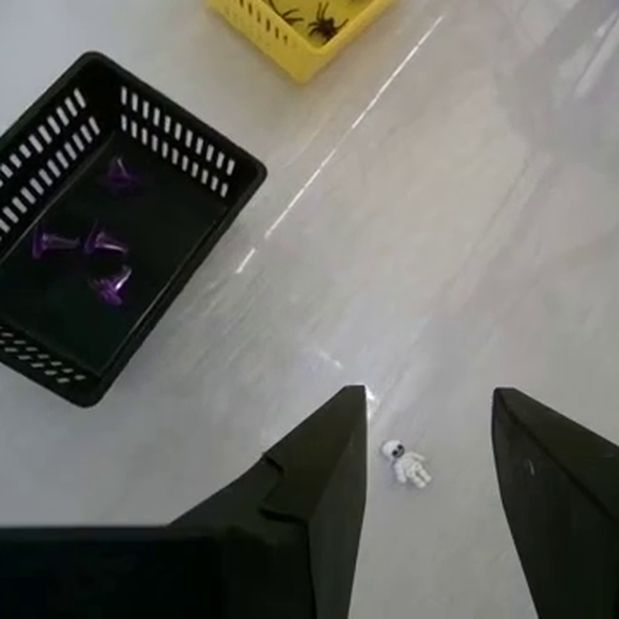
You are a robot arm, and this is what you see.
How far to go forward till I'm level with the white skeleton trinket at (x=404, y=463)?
19.8 centimeters ahead.

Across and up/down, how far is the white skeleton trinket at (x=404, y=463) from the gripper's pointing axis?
Go 0.4 centimeters to the right and 14.9 centimeters down.

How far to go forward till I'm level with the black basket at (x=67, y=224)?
21.7 centimeters ahead.

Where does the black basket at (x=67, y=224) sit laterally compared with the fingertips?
That's 18.9 centimeters to the left.

